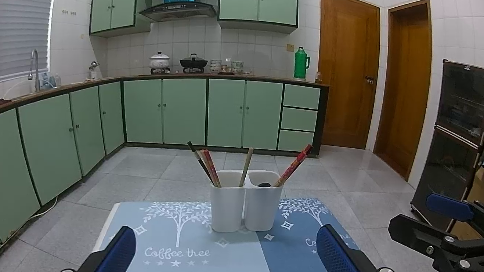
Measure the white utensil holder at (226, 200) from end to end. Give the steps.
Physical size ≈ 13.7 cm
Opposite edges: (227, 170), (227, 232)
Size in the image = 232 - 170 = 62 px
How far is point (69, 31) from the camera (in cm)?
164.0
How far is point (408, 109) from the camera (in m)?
1.952
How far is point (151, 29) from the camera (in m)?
2.337
